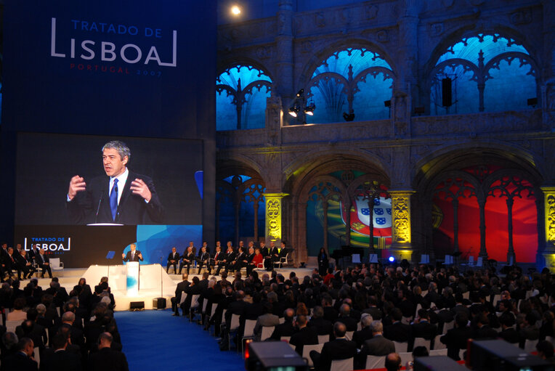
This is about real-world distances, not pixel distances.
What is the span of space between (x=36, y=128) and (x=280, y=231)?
30.7 ft

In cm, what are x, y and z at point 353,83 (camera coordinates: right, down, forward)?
(293, -393, 2138)

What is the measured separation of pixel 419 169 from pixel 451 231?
3232 mm

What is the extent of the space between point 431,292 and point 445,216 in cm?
1176

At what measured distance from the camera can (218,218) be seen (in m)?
24.6

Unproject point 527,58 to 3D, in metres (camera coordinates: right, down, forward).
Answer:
(8.48, -4.31, 18.73)

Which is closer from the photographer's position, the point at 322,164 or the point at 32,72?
the point at 32,72

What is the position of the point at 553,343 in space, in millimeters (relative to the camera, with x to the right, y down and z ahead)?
(3074, 1761, 6152)

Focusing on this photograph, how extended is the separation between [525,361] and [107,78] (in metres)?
18.3

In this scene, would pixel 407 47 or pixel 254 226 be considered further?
pixel 254 226

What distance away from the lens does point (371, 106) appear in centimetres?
2341

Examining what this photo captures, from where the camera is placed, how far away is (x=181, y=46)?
66.3ft

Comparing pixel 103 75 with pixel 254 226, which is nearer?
pixel 103 75

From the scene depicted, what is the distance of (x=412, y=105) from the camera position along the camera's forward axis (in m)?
19.8

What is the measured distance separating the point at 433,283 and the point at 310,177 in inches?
496

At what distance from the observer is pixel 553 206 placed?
17.3 m

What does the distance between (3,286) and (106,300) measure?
236 cm

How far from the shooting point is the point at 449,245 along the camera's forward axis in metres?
20.7

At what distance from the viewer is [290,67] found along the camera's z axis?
21594 millimetres

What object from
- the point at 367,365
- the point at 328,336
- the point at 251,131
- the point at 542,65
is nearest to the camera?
the point at 367,365

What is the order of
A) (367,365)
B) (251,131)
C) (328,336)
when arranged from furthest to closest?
1. (251,131)
2. (328,336)
3. (367,365)

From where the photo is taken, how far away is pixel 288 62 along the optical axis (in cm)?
2153

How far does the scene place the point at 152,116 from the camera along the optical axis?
64.5 feet
